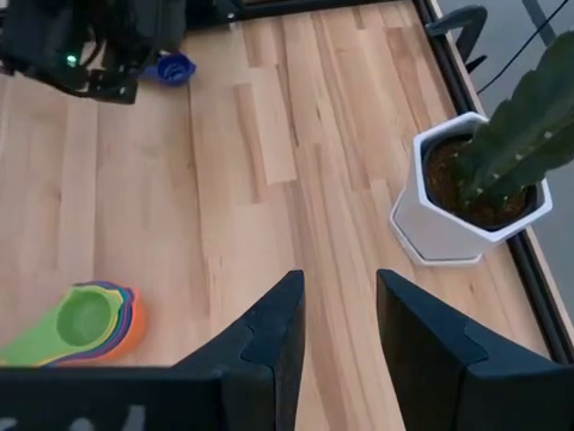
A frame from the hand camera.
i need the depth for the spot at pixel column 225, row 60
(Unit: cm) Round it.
Approximately 62 centimeters.
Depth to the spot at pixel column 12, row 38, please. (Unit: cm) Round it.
Approximately 34 centimeters.
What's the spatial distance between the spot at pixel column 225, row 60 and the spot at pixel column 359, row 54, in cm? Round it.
Approximately 21 centimeters.
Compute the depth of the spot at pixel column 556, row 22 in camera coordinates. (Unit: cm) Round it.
Approximately 185 centimeters.
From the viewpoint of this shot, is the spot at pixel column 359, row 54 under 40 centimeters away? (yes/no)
No.
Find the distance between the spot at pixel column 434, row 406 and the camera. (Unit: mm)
Approximately 68 millimeters.
